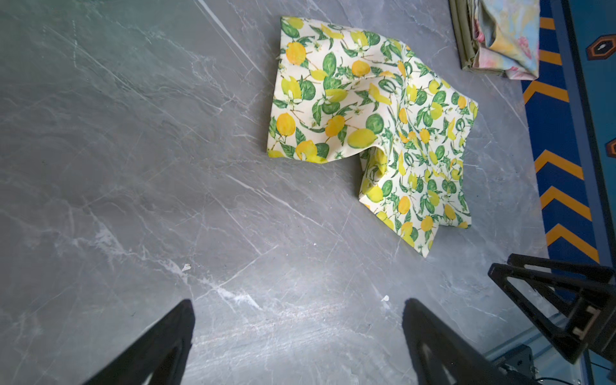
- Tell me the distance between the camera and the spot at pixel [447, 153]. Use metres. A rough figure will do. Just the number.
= 0.36
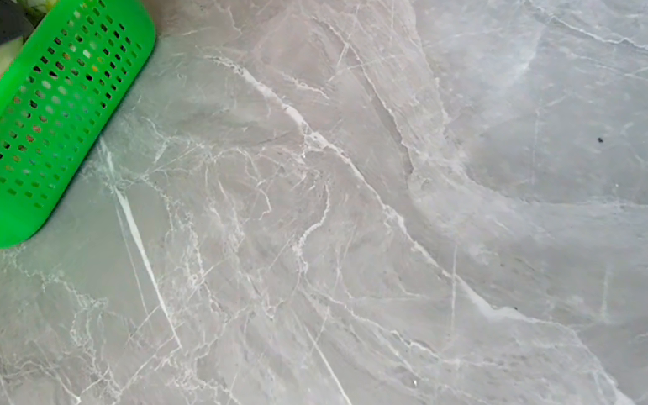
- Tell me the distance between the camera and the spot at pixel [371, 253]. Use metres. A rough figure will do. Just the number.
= 0.31
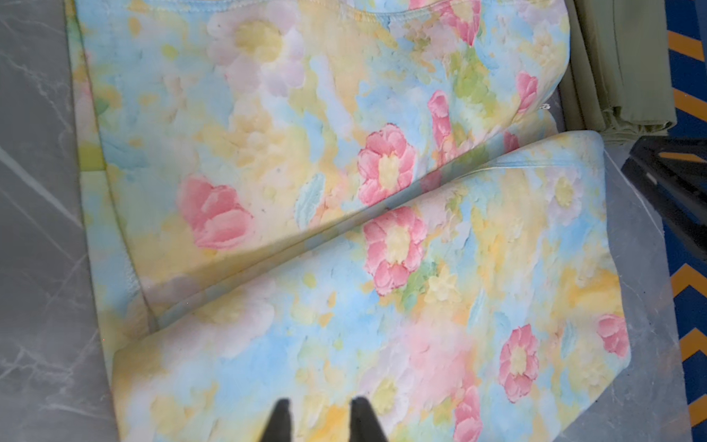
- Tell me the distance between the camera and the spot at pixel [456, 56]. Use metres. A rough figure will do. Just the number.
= 0.26
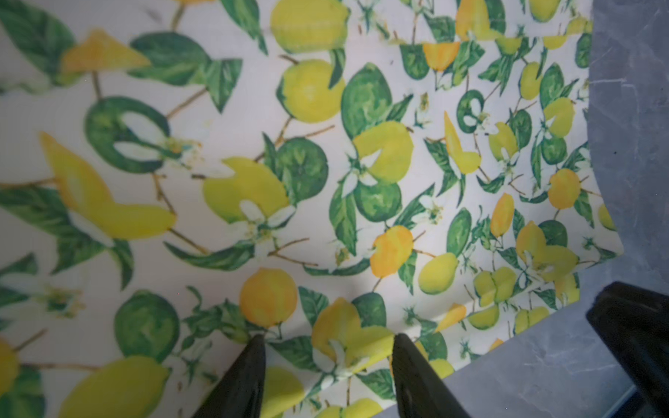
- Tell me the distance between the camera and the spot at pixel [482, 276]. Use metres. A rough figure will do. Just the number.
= 0.14
